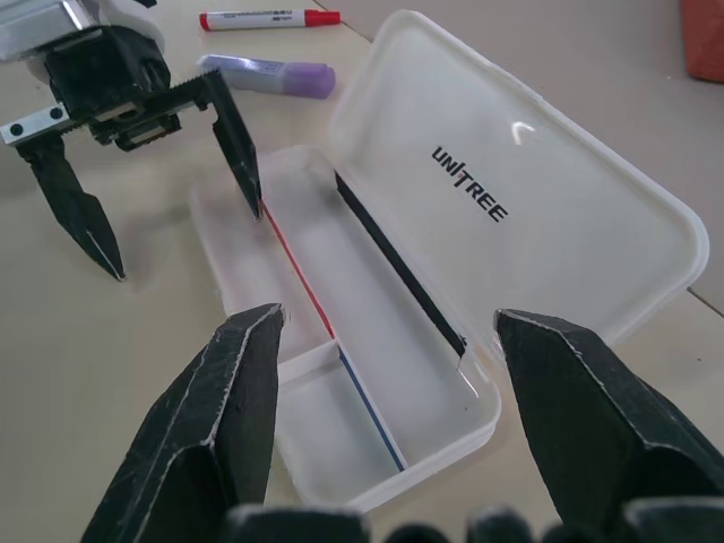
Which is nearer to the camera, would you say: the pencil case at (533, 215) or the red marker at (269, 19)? the pencil case
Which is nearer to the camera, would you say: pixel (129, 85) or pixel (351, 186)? pixel (129, 85)
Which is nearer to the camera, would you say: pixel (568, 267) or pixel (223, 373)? pixel (223, 373)
